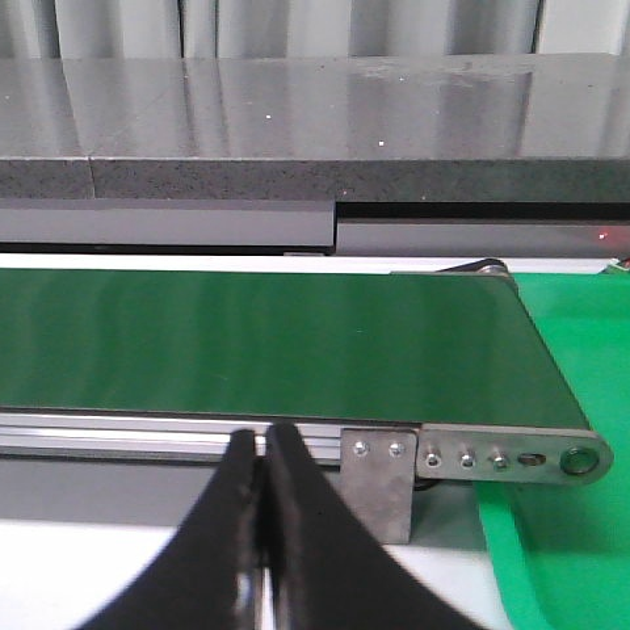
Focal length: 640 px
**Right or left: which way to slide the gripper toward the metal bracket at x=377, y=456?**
right

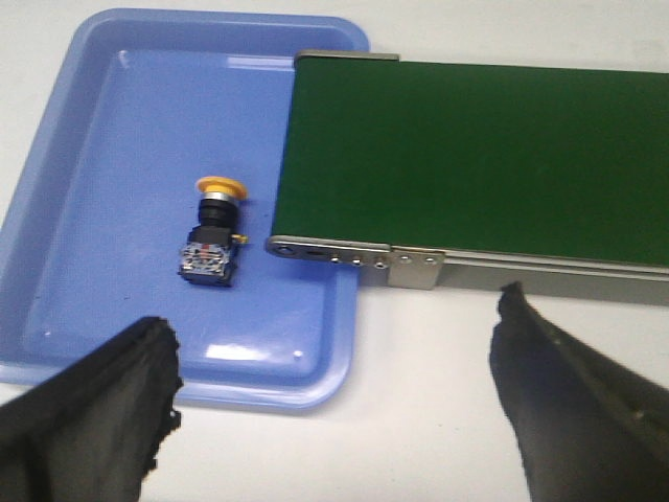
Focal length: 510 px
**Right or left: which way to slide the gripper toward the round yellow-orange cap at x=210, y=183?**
left

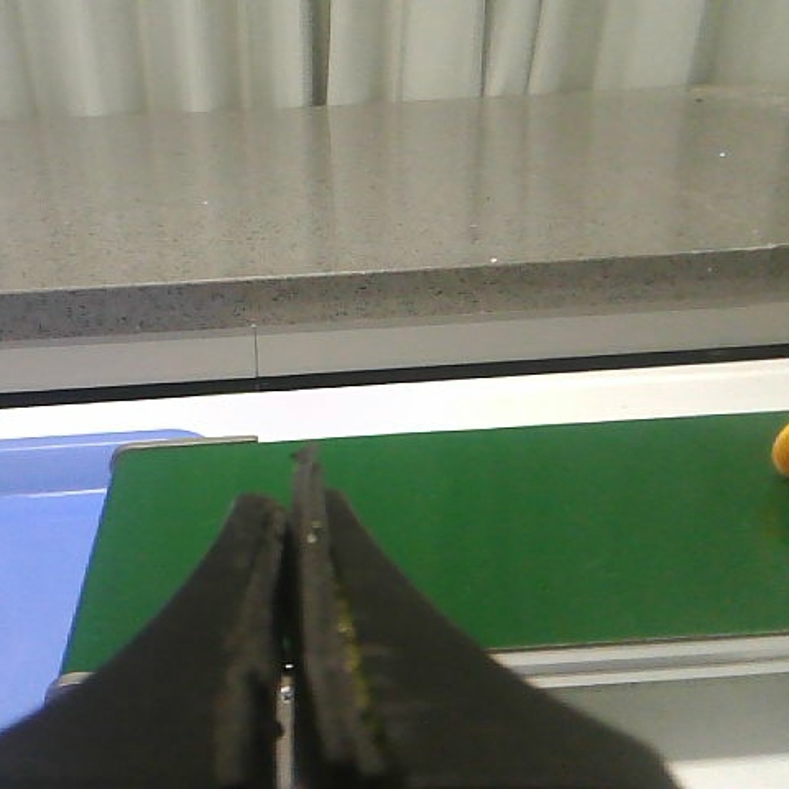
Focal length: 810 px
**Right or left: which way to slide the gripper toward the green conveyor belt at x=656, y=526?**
right

